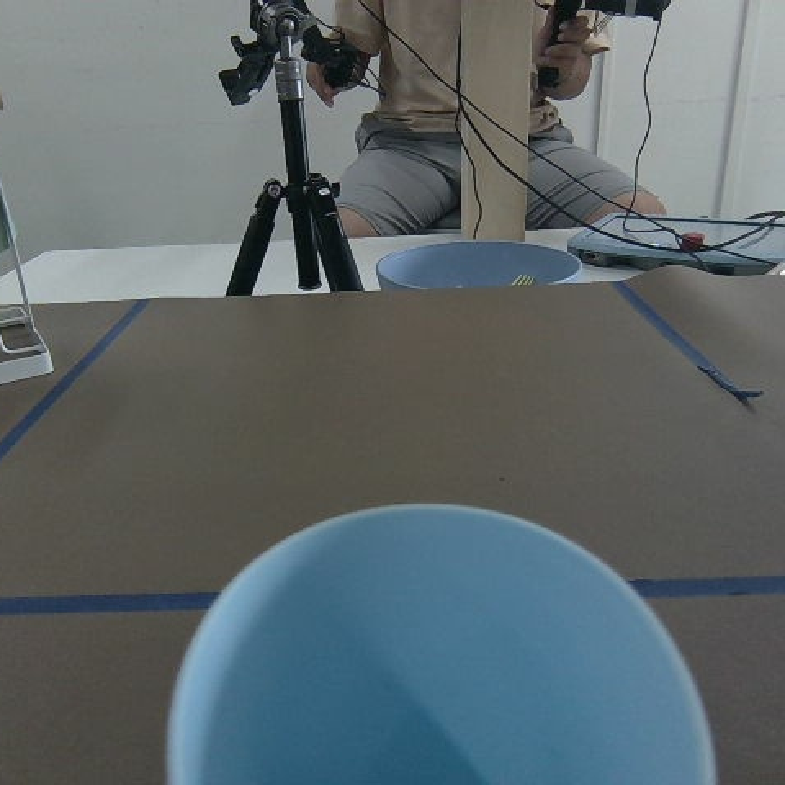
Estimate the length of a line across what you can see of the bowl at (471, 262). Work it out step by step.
Physical size ≈ 19.8 cm
Edges: (376, 267), (579, 260)
Size in pixels = √((579 − 376)² + (267 − 260)²) = 203 px
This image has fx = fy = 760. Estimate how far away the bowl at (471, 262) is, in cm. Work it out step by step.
Depth = focal length × physical size ÷ size in pixels = 760 × 19.8 ÷ 203 = 74.1 cm
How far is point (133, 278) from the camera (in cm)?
112.7
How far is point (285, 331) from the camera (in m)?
0.565
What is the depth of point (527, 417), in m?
0.417
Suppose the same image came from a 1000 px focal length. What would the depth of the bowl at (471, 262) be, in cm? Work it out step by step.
Depth = focal length × physical size ÷ size in pixels = 1000 × 19.8 ÷ 203 = 97.5 cm
